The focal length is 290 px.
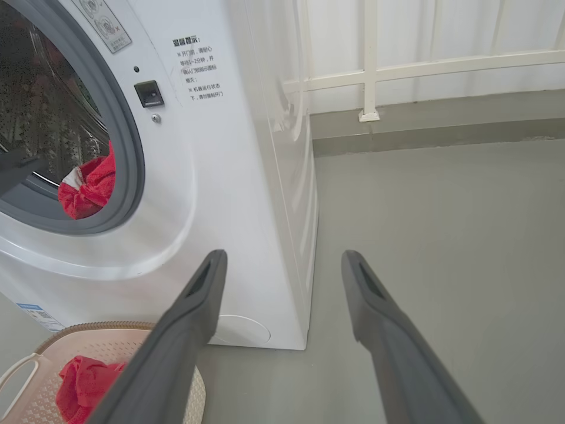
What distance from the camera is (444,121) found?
966 millimetres

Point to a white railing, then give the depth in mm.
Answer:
[430, 69], 919 mm

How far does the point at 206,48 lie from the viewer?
0.675ft

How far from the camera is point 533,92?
3.327 ft

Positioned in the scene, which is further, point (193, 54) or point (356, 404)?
point (356, 404)

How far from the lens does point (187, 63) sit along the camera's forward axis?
21.4 cm

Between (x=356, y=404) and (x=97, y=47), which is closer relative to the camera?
(x=97, y=47)

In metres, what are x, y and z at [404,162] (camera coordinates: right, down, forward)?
(0.394, -0.162, 0.943)

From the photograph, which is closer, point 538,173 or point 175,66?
point 175,66

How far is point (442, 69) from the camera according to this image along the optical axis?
0.92 meters

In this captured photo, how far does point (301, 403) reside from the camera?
0.44 m

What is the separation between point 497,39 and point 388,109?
0.36m

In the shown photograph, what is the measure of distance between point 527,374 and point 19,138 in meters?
0.92

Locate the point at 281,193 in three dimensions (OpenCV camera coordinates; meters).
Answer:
(-0.002, -0.020, 0.314)

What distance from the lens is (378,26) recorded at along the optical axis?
34.49 inches

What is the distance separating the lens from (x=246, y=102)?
0.749 feet

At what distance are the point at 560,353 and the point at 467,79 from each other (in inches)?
36.24

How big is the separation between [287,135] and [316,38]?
0.71 metres
